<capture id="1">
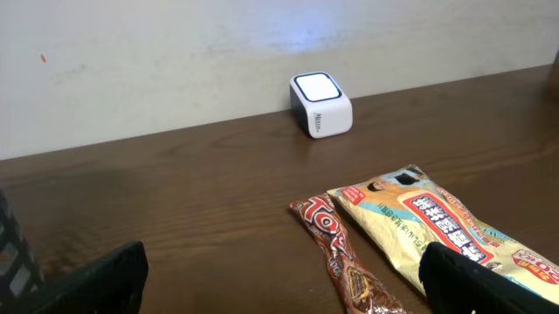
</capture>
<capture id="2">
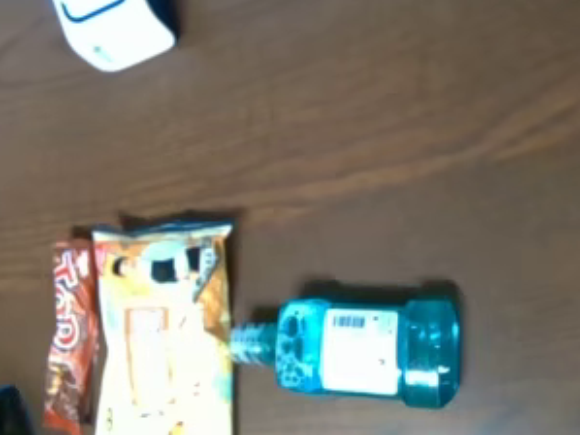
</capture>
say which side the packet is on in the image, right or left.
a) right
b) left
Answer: b
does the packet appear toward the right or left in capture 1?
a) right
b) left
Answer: a
